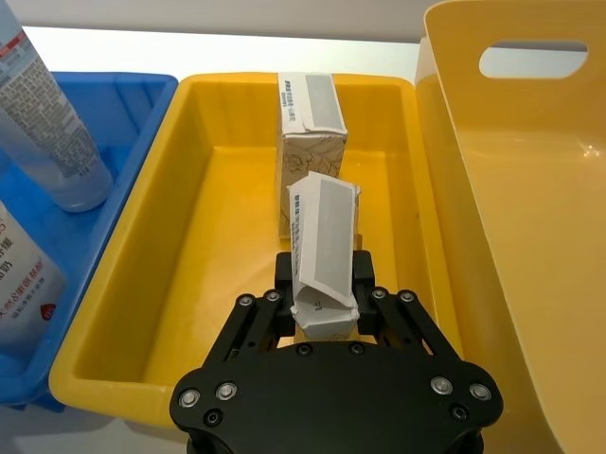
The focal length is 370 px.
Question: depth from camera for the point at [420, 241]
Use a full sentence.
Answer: The distance from the camera to the point at [420, 241] is 0.210 metres.

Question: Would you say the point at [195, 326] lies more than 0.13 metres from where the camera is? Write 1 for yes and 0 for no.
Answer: 1

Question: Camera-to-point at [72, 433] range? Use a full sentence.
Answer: The distance between the lens and the point at [72, 433] is 0.210 metres.

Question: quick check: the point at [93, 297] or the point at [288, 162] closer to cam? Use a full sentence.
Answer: In the depth comparison of the point at [93, 297] and the point at [288, 162], the closer one is the point at [93, 297].

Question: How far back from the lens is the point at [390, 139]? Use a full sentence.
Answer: The distance between the camera and the point at [390, 139] comes out to 0.317 metres.

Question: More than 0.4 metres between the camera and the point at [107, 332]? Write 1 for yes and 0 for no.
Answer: 0

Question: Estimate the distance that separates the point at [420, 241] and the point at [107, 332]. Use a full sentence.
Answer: The real-world distance between the point at [420, 241] and the point at [107, 332] is approximately 0.172 metres.

